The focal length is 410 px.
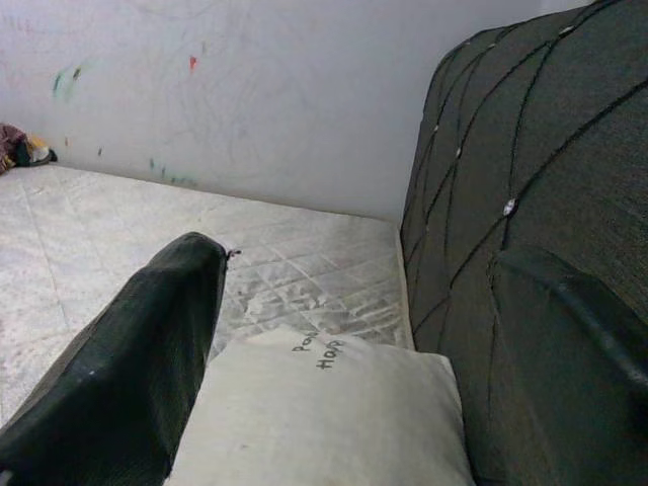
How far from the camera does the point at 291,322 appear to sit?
0.77 m

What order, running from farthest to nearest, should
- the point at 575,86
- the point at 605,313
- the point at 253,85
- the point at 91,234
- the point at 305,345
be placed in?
1. the point at 253,85
2. the point at 91,234
3. the point at 305,345
4. the point at 575,86
5. the point at 605,313

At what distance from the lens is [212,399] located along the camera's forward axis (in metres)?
0.39

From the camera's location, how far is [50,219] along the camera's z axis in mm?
1025

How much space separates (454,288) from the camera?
563 mm

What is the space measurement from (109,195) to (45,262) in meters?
0.40

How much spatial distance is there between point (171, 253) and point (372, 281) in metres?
0.86

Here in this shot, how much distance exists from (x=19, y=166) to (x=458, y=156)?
1359 millimetres

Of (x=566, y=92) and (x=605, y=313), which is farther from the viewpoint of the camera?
(x=566, y=92)

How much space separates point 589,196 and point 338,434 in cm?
28.0

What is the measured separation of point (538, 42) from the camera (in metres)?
0.45

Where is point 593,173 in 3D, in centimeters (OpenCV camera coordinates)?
(18.8, -4.4, 28.6)

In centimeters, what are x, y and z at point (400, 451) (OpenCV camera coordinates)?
(7.1, 19.7, 38.0)

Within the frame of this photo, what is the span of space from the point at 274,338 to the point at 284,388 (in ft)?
0.40

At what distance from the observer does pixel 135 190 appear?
125.7cm

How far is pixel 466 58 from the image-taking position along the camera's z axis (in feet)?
2.45

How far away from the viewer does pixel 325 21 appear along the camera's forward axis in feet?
3.59

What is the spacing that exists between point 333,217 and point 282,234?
0.658 feet

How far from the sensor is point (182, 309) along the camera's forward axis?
74mm

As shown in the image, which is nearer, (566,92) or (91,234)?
(566,92)

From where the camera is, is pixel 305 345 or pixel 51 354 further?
pixel 51 354

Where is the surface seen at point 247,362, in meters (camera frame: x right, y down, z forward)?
(-0.084, 0.141, 0.461)

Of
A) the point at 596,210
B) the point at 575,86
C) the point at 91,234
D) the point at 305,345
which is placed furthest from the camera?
the point at 91,234
